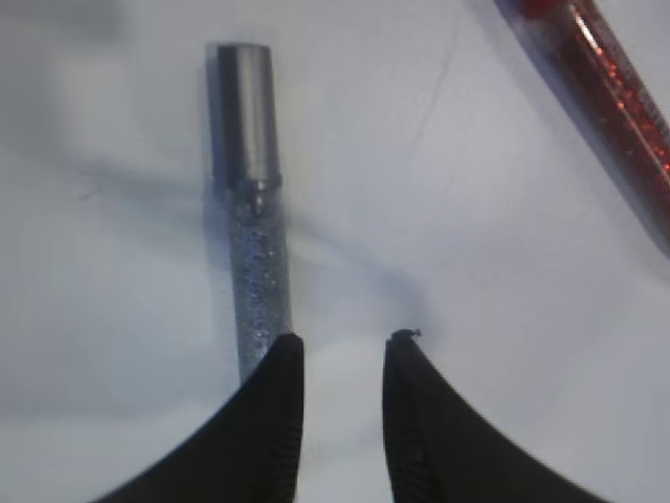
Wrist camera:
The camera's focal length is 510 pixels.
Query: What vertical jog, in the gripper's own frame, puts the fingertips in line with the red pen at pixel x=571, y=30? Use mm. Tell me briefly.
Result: The gripper should go 74 mm up.
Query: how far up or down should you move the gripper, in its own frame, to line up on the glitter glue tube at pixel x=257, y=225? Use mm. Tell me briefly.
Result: You'd move 29 mm up.
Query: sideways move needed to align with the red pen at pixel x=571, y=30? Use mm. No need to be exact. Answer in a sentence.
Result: The side-to-side move that centers the gripper on the red pen at pixel x=571, y=30 is 52 mm to the right.
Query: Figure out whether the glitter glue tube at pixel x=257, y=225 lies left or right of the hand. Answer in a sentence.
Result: For alignment with the glitter glue tube at pixel x=257, y=225, the direction of travel is left.
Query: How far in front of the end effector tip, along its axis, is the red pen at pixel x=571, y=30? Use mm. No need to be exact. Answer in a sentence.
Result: The gripper's remaining advance to be level with the red pen at pixel x=571, y=30 is 29 mm.
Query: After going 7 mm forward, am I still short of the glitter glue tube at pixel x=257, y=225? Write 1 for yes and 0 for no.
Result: 1
